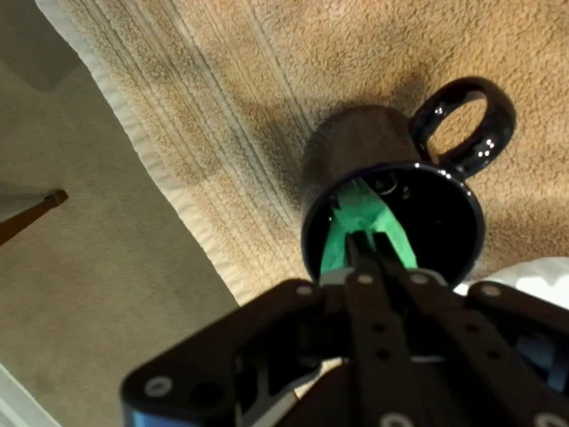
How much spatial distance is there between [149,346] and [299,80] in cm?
122.1

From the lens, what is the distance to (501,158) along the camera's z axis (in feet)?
0.915

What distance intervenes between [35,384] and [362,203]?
1.586 metres

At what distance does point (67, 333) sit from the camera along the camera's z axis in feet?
4.328

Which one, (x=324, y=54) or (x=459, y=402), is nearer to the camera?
(x=459, y=402)

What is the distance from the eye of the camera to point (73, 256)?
3.973 feet

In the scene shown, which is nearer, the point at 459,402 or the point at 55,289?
the point at 459,402

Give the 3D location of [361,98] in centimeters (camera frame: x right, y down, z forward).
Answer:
(4.7, -7.1, 26.9)

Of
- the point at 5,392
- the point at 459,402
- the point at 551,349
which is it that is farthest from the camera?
the point at 5,392

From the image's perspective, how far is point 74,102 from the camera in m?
1.040

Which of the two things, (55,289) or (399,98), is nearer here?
(399,98)

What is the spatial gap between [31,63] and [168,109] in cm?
93.8

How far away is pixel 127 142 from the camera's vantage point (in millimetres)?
1069

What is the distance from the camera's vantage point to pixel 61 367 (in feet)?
4.499

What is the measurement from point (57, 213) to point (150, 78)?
40.68 inches

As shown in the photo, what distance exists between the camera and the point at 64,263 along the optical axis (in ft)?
4.012

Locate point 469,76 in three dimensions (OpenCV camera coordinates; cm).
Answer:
(11.0, -8.2, 26.0)

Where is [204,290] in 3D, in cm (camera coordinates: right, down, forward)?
(-22.4, 21.7, 122.1)

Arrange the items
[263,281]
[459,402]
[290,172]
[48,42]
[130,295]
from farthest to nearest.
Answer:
[130,295] > [48,42] > [263,281] > [290,172] > [459,402]

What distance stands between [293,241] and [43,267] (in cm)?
116.1

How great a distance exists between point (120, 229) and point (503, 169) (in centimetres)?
105.9

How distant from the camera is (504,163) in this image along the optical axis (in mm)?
280

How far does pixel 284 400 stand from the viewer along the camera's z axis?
0.382 ft
